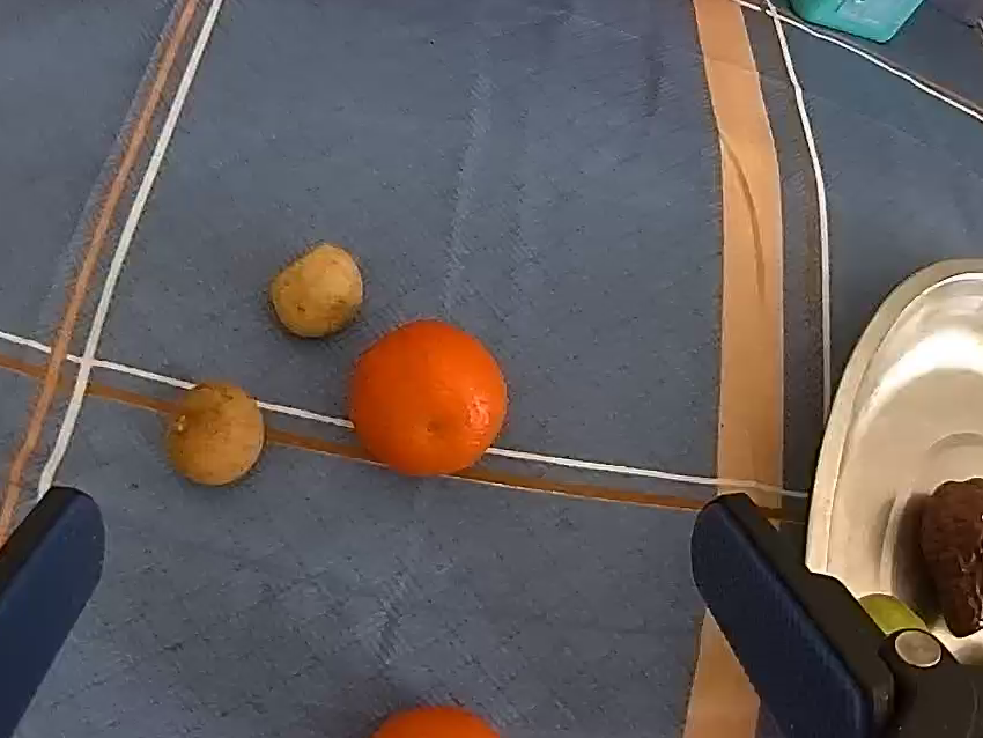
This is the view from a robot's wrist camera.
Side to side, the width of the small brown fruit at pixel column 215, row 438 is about 24 millimeters.
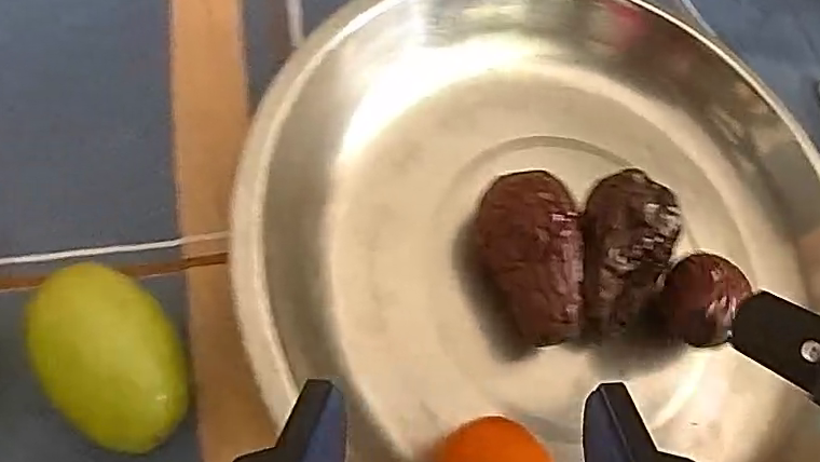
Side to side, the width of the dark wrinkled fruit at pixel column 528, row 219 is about 30 millimeters.
